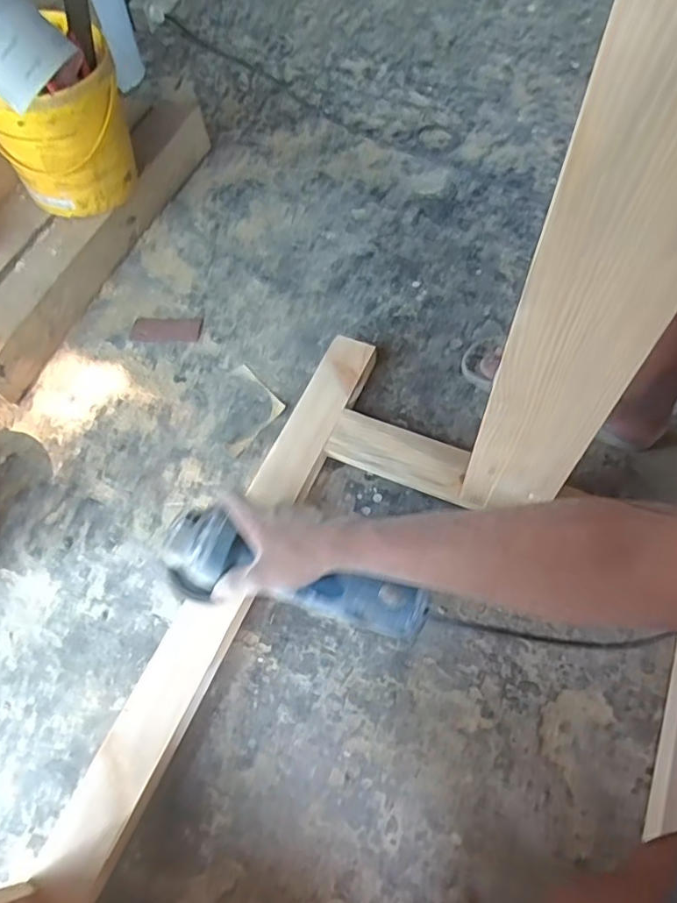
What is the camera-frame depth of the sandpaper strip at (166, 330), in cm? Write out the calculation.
Edge pixels: (130, 330), (202, 329)
Actual size across the line of sight: about 10.5 cm
Size in pixels = sqrt((202 - 130)^2 + (330 - 329)^2) = 72 px
Focal length: about 580 px
Depth = focal length * actual size / size in pixels = 580 * 10.5 / 72 = 84.6 cm
